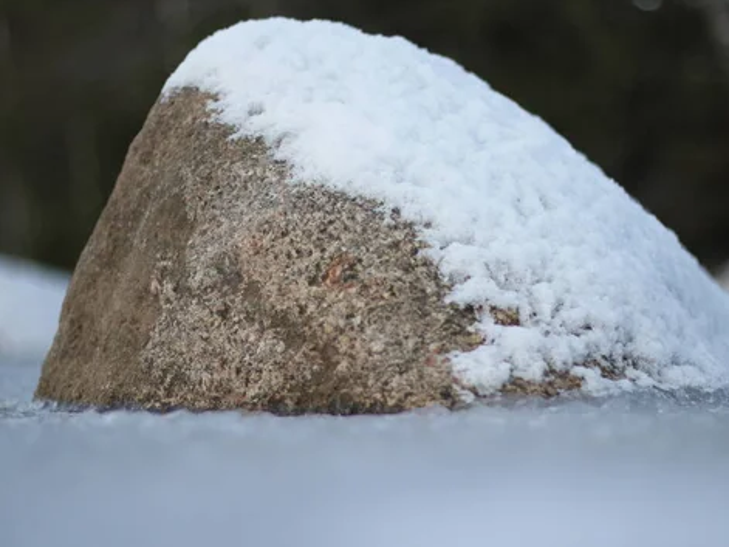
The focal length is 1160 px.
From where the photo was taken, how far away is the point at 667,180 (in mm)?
10318

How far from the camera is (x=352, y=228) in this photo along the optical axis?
8.63ft

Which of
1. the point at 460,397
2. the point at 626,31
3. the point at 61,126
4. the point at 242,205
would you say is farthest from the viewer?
the point at 61,126

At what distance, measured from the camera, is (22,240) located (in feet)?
47.7

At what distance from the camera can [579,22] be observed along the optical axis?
401 inches

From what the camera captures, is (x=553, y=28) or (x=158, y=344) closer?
(x=158, y=344)

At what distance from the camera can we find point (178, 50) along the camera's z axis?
10667mm

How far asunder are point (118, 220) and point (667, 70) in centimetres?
822

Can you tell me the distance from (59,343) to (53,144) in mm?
11488

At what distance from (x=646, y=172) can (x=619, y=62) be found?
111cm

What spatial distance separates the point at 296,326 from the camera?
2.54m

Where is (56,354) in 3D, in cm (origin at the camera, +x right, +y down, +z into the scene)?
(-83, 22, 316)

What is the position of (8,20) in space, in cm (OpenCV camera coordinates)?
(-448, -318, 1480)

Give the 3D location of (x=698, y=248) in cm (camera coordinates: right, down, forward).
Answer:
(312, -23, 1079)

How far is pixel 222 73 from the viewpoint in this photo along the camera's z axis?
10.0 feet

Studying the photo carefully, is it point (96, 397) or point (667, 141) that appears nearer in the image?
point (96, 397)

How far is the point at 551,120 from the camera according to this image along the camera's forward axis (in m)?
10.3

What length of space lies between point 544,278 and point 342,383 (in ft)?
1.69

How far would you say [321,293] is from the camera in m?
2.56

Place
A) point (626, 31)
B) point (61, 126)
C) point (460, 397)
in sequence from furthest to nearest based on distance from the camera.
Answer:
point (61, 126), point (626, 31), point (460, 397)

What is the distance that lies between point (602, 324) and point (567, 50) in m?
8.28

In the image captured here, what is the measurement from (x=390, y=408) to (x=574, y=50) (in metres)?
8.61

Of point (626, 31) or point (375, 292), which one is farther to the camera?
point (626, 31)
